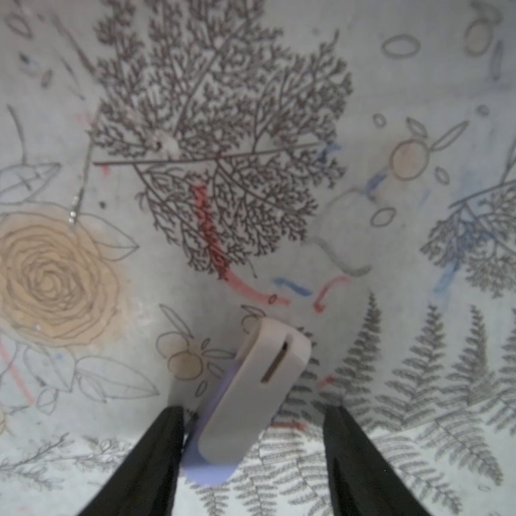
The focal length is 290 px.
Input: What is the real-world size of the whitish usb flash drive at its longest?
Output: Maybe 5.6 centimetres.
Input: From the camera, how far is the whitish usb flash drive?
Output: Roughly 8.1 centimetres from the viewpoint.
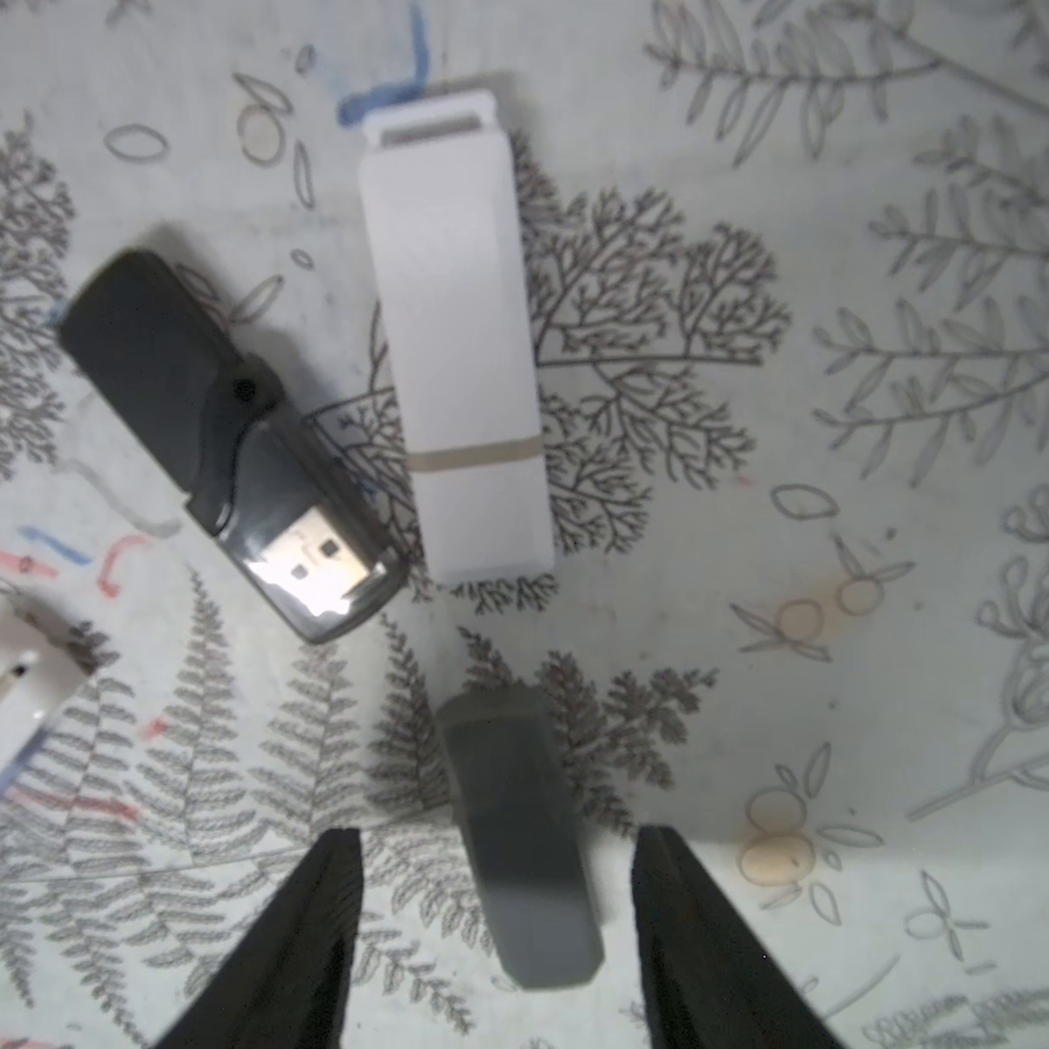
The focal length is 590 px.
Input: From the camera, how far is the whitish usb flash drive near (438, 187)?
Output: Roughly 6.8 centimetres from the viewpoint.
